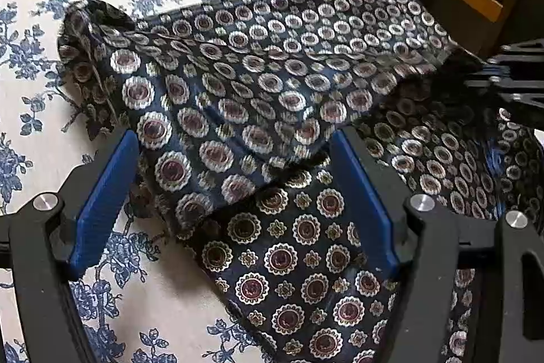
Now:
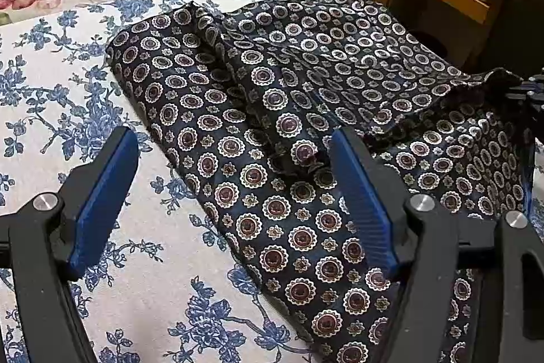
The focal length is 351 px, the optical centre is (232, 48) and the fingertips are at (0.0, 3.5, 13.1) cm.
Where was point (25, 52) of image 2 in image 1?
[43, 21]
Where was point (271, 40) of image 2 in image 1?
[303, 19]
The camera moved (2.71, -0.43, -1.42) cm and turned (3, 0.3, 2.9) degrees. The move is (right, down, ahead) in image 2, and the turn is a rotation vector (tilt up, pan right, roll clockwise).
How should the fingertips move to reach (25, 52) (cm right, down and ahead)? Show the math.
In image 1: (43, 21)
Lens distortion: too large to triangulate
Depth by eye ≈ 29.0 cm
Right of the camera ≈ -19.6 cm
Down from the camera ≈ 0.4 cm
From the fingertips = (right, down, depth) − fingertips = (-19.6, 0.4, 29.0) − (0.0, 3.5, 13.1) = (-19.6, -3.1, 15.9) cm
Between the fingers? no
